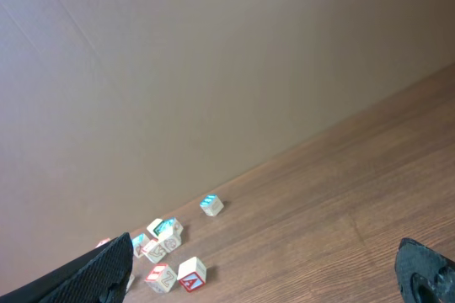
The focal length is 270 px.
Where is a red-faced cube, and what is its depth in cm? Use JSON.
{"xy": [193, 270], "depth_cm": 37.7}
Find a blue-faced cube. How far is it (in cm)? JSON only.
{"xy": [211, 205], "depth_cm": 54.0}
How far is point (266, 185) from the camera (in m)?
0.54
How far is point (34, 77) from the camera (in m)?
0.54
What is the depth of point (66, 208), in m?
0.65
